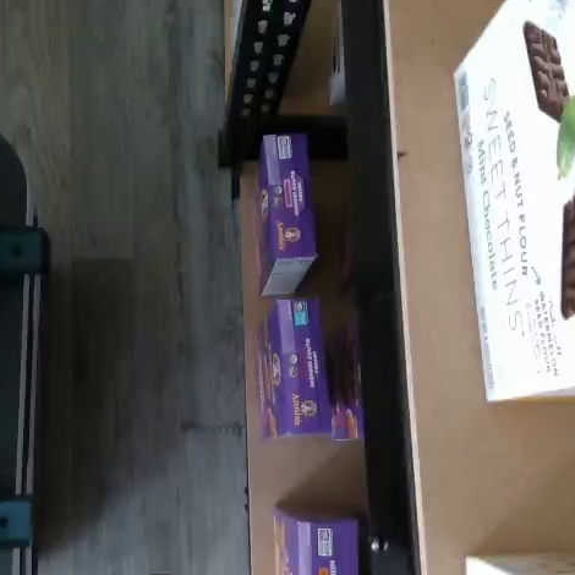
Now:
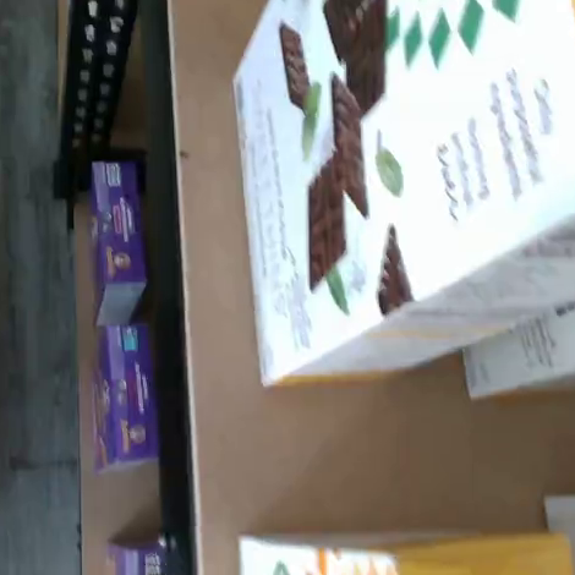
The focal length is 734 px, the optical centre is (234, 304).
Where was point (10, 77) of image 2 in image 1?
[177, 48]
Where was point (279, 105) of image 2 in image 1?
[522, 110]
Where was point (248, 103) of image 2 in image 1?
[476, 101]
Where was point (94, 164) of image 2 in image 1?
[265, 137]
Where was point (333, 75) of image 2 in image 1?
out of view
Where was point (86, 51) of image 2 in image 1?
[261, 23]
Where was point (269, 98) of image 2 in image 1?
[508, 100]
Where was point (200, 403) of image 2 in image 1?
[420, 417]
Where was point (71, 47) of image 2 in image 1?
[246, 19]
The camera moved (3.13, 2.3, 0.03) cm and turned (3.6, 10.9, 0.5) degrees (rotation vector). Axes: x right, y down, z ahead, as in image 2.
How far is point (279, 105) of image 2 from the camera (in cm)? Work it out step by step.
Match in image 1: (522, 110)
Lens distortion: small
Without the rotation = (522, 110) rotated by (-3.6, -10.9, -0.5) degrees = (366, 166)
Shift in x = 366 - 279 = 87 px
Pixels from centre = 366 - 234 = 132 px
Depth = (focal length * move right - pixels from centre * move ahead) / shift = (734 * 3.13 - 132 * 0.03) / 87 = (2297.42 - 3.96) / 87 = 2293.46 / 87 = 26.4 cm
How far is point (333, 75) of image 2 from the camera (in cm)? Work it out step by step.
Match in image 1: out of view, so can't triangulate
Estimated depth ≈ 22.4 cm
